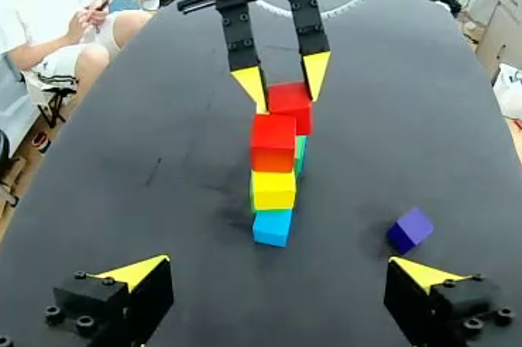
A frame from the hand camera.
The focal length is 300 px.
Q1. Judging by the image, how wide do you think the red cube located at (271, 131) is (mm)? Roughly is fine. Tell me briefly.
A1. roughly 29 mm

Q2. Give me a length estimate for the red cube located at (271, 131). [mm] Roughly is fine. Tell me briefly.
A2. 40 mm end to end.

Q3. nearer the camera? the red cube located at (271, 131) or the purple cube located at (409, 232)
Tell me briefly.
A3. The closer one is the red cube.

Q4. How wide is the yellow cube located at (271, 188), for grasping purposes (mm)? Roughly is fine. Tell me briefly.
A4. I'd put it at 32 mm.

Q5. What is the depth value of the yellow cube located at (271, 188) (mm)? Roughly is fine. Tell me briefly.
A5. That's 214 mm.

